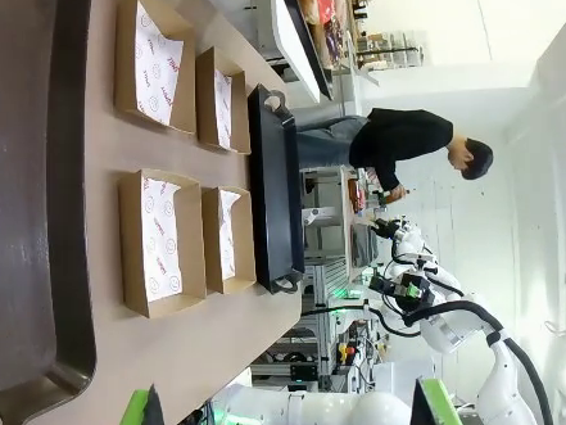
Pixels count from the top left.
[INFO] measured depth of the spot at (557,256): 355 centimeters
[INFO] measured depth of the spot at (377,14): 423 centimeters
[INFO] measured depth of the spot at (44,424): 30 centimeters
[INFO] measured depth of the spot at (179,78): 56 centimeters
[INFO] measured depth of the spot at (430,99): 425 centimeters
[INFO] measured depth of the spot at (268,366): 246 centimeters
